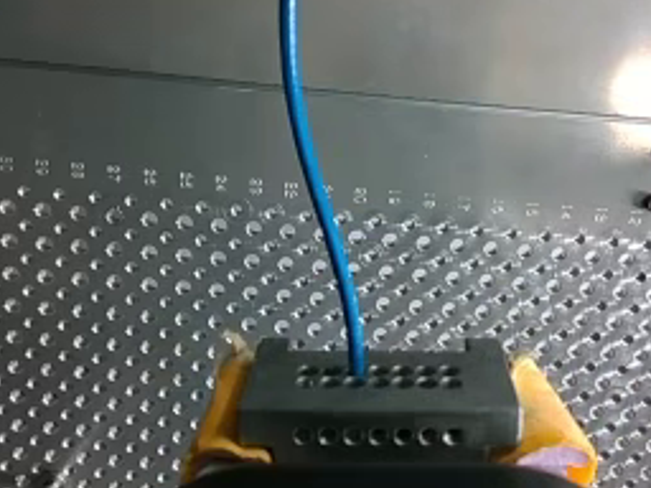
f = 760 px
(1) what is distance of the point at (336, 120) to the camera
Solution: 16.9 inches.
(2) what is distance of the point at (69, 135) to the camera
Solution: 17.3 inches.
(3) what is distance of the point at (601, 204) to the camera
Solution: 17.1 inches.
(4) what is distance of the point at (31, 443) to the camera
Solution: 19.4 inches.
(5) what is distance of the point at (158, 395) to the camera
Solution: 18.9 inches.
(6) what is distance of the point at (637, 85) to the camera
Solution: 16.4 inches.
